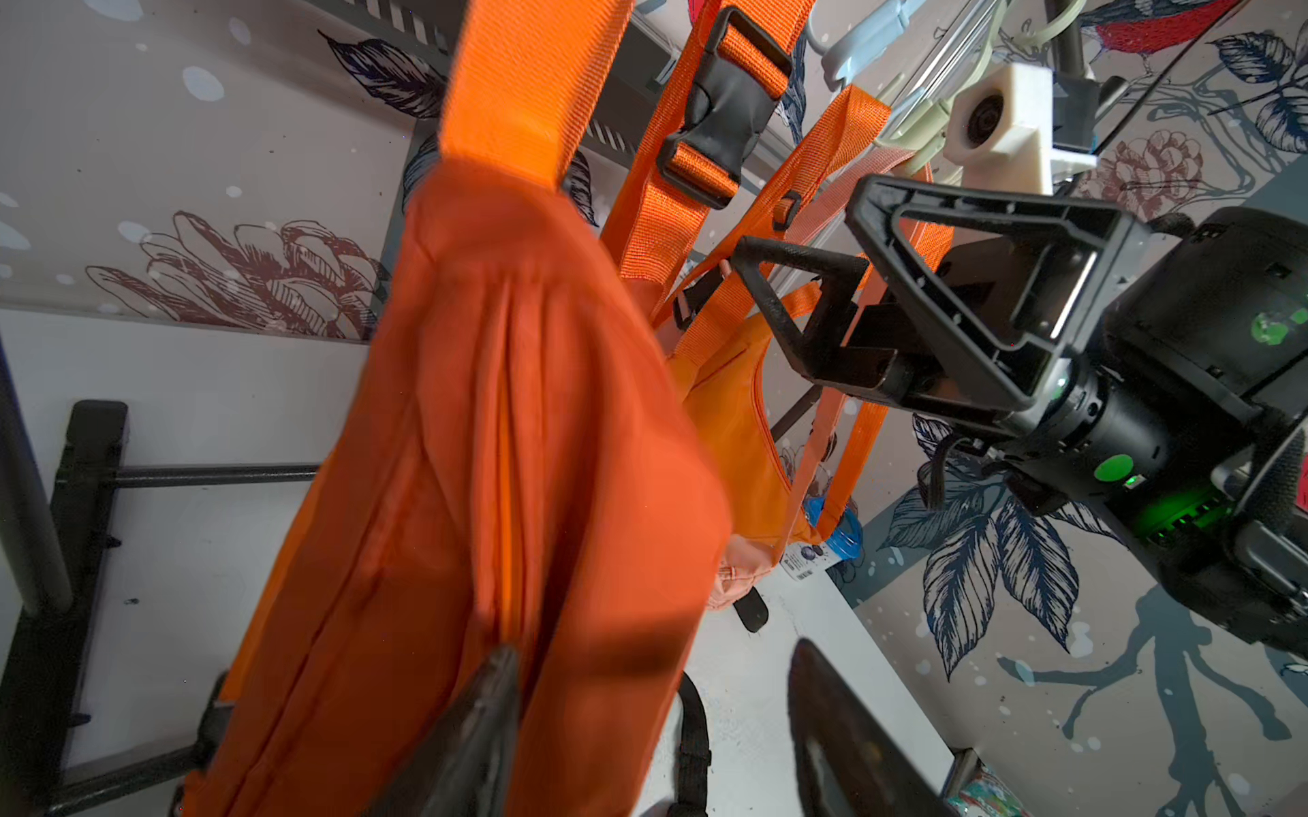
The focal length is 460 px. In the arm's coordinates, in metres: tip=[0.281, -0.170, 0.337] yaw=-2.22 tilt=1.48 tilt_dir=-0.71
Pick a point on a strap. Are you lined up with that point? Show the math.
Strap: pixel (533, 60)
Going straight down, the gripper lands at: (621, 687)
Gap right in the image: about -0.083 m
Gap up in the image: about 0.121 m
Image right, in the arm's axes = (cos(yaw), sin(yaw)) = (cos(-2.22), sin(-2.22)) = (-0.605, -0.797)
Image up, in the arm's axes = (-sin(yaw), cos(yaw)) = (0.797, -0.605)
Move = gap right * image right + gap up * image up = -0.083 * (-0.605, -0.797) + 0.121 * (0.797, -0.605) = (0.147, -0.007) m
New position = tip + move = (0.281, -0.170) + (0.147, -0.007) = (0.428, -0.177) m
Distance to move = sqrt(0.147^2 + (-0.007)^2) = 0.147 m
Lined up (within 0.02 m)? 0.147 >= 0.02, so no
